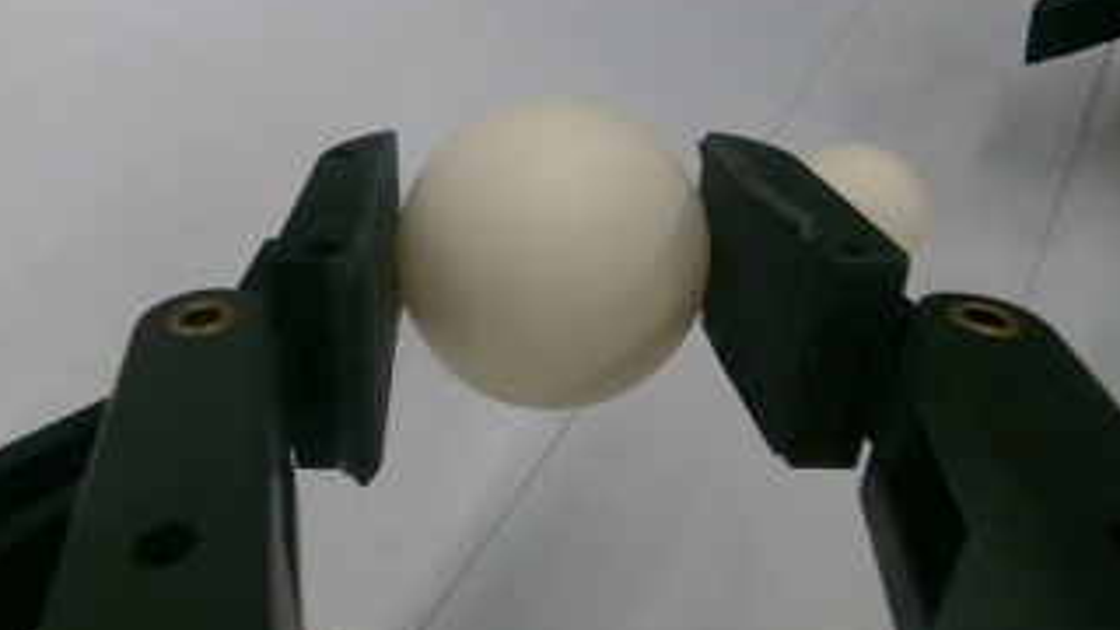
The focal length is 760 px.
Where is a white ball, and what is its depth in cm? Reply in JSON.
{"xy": [873, 180], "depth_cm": 20.1}
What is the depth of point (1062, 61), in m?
0.31
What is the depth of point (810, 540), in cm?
18.1
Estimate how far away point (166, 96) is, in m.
0.24
